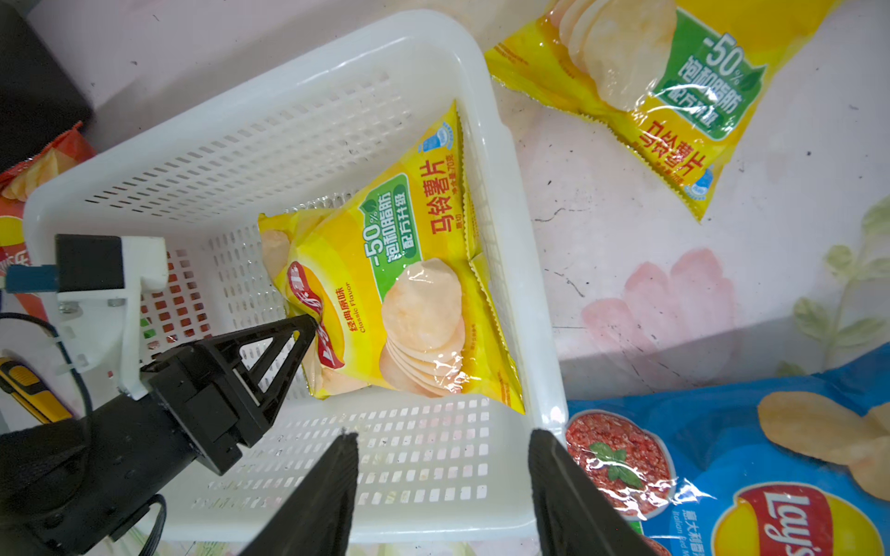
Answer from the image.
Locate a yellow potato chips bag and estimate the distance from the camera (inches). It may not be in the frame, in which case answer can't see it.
x=399, y=288, 7.1 inches
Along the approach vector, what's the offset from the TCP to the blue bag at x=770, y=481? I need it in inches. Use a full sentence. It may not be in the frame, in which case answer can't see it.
Moving straight along its axis, the tool tip reaches the level of the blue bag at x=770, y=481 after 1.8 inches.
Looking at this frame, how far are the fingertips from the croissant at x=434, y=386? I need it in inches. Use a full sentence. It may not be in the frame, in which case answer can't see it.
can't see it
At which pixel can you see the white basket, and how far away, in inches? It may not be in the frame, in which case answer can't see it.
x=288, y=119, 7.6 inches
